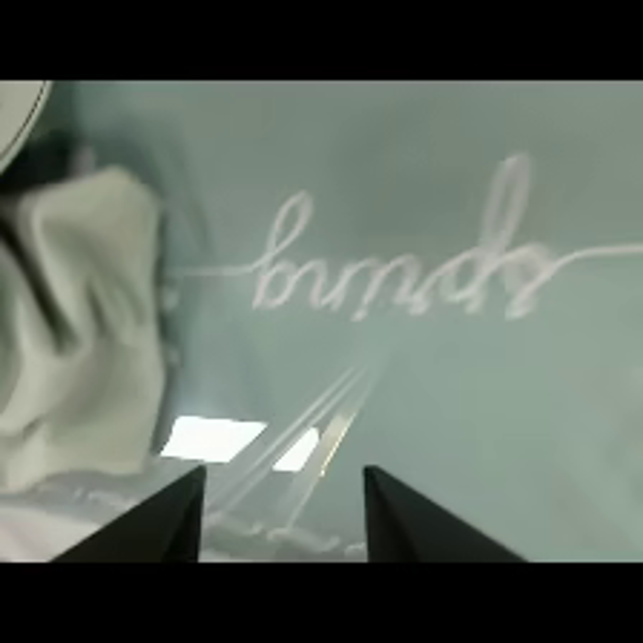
The actual distance between point 311,251 and point 35,179 is close to one hundred twenty-three millimetres.
The z-distance from the camera to point 153,124 is two hundred twenty-seven millimetres.
Point 561,523 lies at a distance from point 153,124 of about one hundred ninety-one millimetres.
Seen from the camera, point 630,345 lies at a depth of one hundred eighty-one millimetres.
Point 233,179 and point 638,489 sit about one hundred fifty-nine millimetres from each other.
The camera sees point 233,179 at a depth of two hundred twenty-one millimetres.
From where the picture was taken, point 561,523 is about two hundred fifteen millimetres away.
The depth of point 311,251 is two hundred seventeen millimetres.
